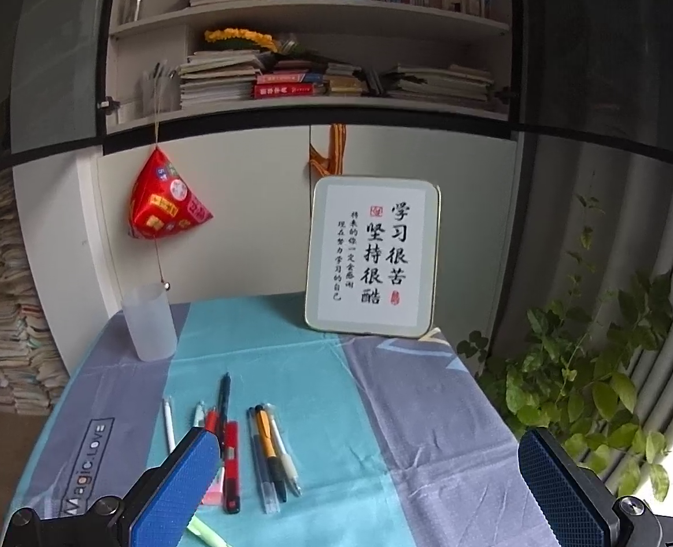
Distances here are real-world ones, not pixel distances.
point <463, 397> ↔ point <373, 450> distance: 14 cm
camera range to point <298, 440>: 34 cm
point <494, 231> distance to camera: 90 cm
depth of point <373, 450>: 33 cm
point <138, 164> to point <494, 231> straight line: 91 cm
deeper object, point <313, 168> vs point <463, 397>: point <313, 168>
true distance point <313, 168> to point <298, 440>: 60 cm
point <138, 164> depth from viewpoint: 72 cm
